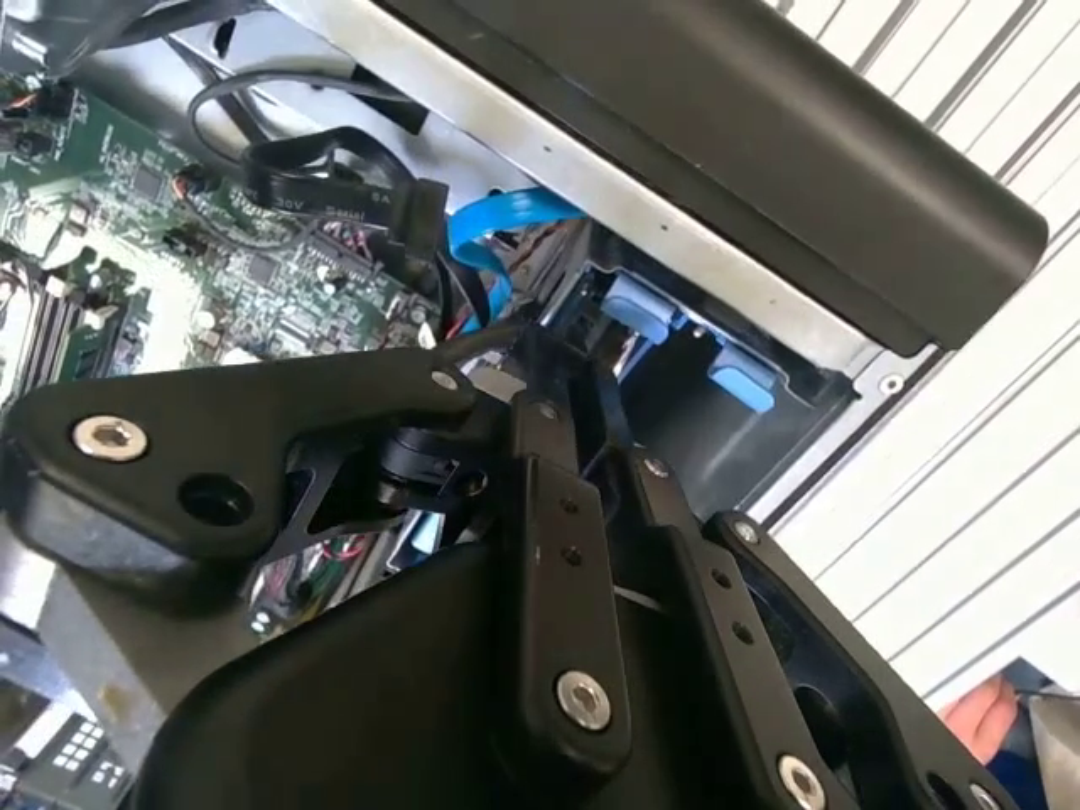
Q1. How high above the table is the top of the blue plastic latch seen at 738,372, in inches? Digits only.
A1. 6.2

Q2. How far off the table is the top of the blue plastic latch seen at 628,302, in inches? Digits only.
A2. 6.1

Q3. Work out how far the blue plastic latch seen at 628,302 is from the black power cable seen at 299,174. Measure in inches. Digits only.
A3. 2.9

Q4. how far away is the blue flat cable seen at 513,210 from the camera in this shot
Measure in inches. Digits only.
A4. 5.7

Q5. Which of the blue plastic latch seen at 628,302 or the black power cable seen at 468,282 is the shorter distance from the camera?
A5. blue plastic latch

